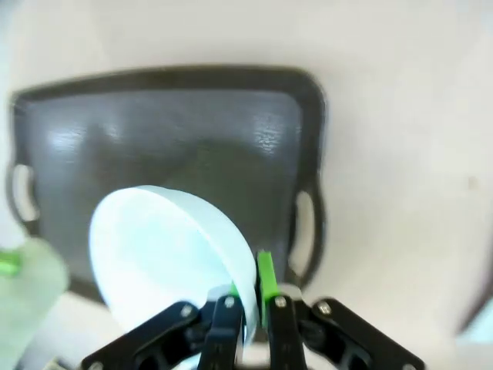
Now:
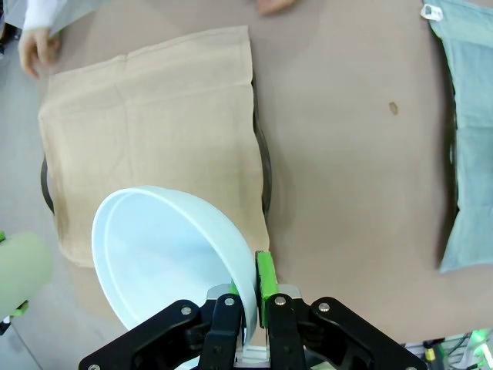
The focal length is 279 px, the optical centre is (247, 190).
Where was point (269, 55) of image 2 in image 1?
[343, 81]
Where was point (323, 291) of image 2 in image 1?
hidden
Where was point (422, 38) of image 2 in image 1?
out of view
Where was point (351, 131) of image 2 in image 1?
[420, 202]
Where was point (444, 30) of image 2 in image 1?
out of view
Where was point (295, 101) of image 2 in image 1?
[365, 153]
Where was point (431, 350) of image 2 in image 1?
out of view
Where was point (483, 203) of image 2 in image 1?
out of view
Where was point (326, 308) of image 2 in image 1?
on the gripper
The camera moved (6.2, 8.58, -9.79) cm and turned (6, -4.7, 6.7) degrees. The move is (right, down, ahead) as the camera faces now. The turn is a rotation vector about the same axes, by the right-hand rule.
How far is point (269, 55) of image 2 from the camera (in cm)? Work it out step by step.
Same point in image 1: (343, 81)
Lens distortion: too large to triangulate
Depth by eye ≈ 31.8 cm
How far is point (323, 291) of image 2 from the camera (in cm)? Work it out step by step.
Same point in image 1: hidden, so can't triangulate
Depth by eye ≈ 36.8 cm
